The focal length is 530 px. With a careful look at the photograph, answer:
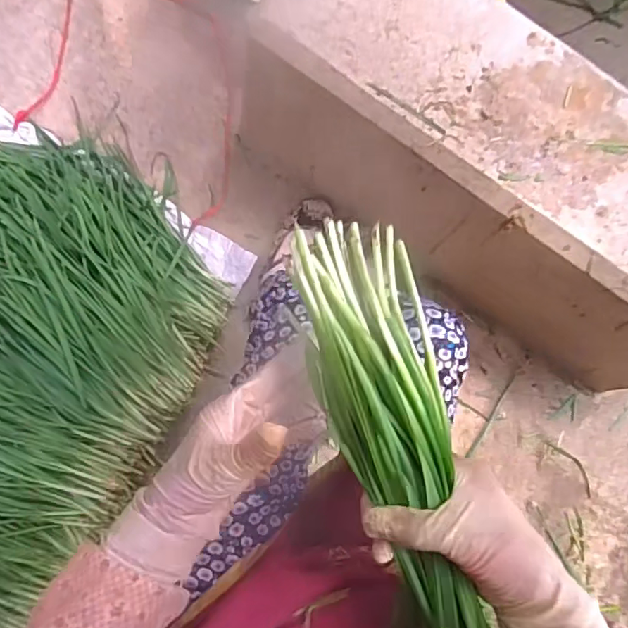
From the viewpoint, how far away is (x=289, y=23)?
71.2 cm

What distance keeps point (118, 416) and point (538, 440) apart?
2.345 feet

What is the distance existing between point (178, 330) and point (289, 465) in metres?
0.42

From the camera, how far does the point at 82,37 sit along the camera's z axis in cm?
100.5

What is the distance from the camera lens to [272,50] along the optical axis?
722 mm

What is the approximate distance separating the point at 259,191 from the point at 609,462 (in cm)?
80.1

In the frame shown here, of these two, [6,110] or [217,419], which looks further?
[6,110]

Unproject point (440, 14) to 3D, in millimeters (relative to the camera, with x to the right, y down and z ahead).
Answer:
(161, -375, 741)

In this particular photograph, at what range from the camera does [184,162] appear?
975mm

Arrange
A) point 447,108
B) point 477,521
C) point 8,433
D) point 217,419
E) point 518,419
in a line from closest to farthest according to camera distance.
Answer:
point 477,521
point 217,419
point 8,433
point 447,108
point 518,419

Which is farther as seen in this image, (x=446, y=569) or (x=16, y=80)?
(x=16, y=80)

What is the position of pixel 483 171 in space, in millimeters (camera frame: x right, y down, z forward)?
(212, -173, 703)

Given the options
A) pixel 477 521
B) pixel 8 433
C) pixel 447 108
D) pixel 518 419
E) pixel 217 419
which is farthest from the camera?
pixel 518 419

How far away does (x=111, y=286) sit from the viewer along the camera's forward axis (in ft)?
2.44

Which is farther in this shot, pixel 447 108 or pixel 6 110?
pixel 6 110

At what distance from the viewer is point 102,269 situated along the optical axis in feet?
2.47

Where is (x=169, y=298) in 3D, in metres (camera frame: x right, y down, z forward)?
(-0.217, -0.018, 0.803)

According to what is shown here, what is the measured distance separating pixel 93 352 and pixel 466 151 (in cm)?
54.4

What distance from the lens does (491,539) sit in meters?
0.30

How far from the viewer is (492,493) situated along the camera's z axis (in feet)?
1.04

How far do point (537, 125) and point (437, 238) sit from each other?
20.8cm

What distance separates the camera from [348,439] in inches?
12.85

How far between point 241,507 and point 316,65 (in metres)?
0.55
